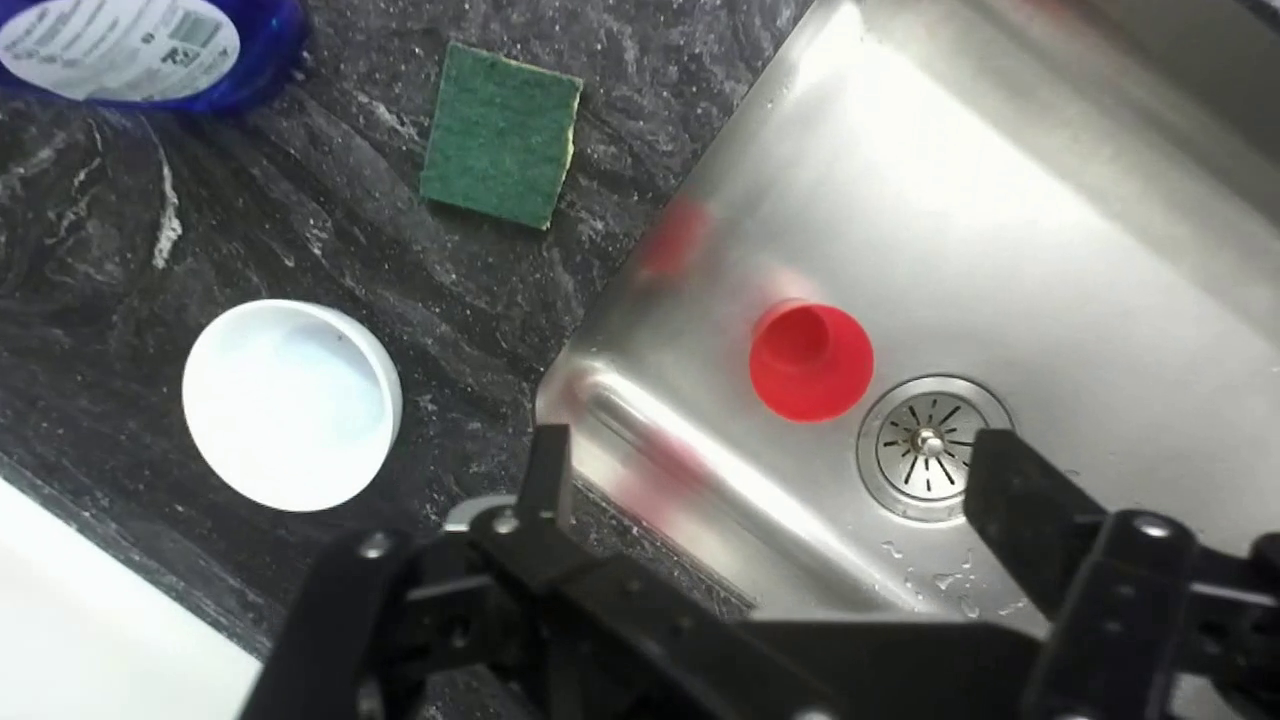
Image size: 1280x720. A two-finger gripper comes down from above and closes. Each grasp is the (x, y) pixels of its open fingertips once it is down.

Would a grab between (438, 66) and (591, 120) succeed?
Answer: Yes

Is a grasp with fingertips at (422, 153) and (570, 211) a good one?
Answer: Yes

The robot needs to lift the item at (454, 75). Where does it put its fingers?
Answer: [[426, 117], [588, 165]]

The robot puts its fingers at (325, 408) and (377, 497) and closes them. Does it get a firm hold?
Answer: Yes

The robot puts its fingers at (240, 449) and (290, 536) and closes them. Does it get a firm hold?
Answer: No

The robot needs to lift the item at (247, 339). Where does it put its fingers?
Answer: [[307, 355], [311, 257]]

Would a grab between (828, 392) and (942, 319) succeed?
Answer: No

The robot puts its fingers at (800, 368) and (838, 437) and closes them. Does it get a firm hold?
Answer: Yes

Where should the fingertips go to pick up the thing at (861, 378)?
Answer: [[769, 426], [878, 349]]

